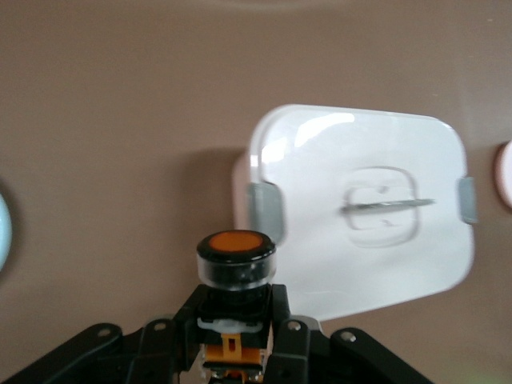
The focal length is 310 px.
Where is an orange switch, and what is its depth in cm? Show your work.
Location: (236, 276)
Edges: (197, 260), (275, 260)
Size in pixels = 275 - 197 = 78 px
Real size ≈ 3.4 cm
Distance = focal length * real size / size in pixels = 310 * 3.4 / 78 = 13.5 cm
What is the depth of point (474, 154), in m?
0.684
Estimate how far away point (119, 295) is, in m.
0.394
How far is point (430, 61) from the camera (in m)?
0.646
